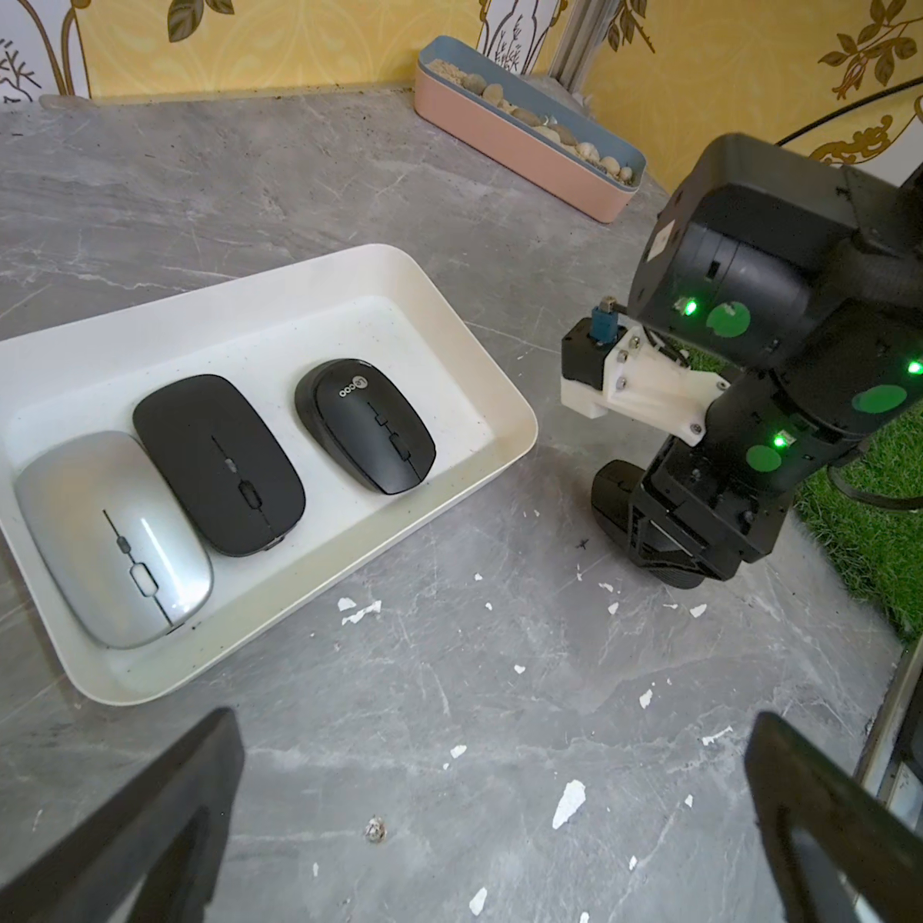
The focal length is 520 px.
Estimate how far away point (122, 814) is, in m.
0.069
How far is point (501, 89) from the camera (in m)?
0.583
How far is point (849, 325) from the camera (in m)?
0.197
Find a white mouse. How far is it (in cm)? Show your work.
Location: (114, 536)
Edges: (60, 446), (168, 631)
Span in the image = sqrt((168 - 60)^2 + (631 - 446)^2) = 214 px
Actual span: about 10.7 cm
Distance = focal length * actual span / span in the image = 520 * 10.7 / 214 = 26.0 cm
